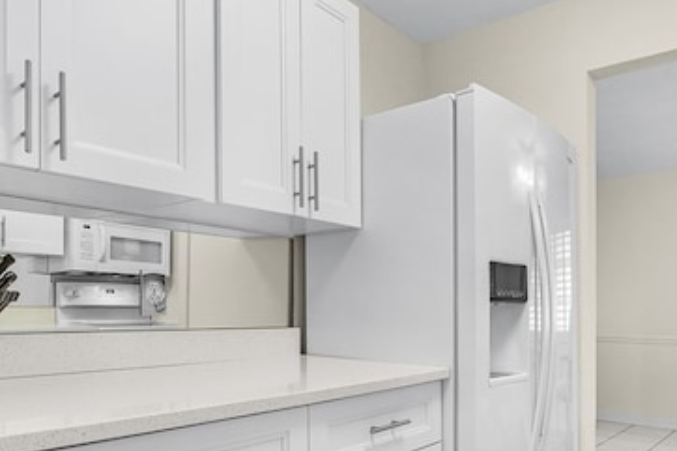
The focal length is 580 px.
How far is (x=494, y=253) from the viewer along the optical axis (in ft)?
6.14

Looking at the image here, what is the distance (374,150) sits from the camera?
2.13 metres

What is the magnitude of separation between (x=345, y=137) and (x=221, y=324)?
2.60 ft

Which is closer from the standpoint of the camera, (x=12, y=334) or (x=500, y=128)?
(x=12, y=334)

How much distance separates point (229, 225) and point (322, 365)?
0.59m

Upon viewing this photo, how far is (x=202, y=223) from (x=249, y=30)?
2.07 feet

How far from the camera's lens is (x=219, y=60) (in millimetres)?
1654

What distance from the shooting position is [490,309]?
205cm

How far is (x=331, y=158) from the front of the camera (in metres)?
2.02

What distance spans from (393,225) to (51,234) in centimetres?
108

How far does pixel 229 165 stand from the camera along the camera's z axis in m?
1.66

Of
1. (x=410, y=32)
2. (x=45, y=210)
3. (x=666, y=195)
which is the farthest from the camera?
(x=666, y=195)

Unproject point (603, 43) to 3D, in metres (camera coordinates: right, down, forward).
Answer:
(1.12, -0.76, 2.63)

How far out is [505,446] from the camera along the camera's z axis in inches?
72.7

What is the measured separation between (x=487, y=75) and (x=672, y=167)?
3.52 meters

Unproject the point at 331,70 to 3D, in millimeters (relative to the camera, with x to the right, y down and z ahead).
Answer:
(-26, -522, 2065)

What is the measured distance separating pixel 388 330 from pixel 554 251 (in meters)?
0.72

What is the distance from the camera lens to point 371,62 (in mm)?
2824

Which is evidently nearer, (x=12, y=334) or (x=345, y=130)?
(x=12, y=334)

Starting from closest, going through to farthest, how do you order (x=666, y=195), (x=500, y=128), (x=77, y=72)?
(x=77, y=72) → (x=500, y=128) → (x=666, y=195)

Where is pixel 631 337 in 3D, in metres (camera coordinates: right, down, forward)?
(2.84, 1.11, 5.68)

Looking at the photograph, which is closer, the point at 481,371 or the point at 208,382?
the point at 208,382

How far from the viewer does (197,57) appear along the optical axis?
5.22 ft
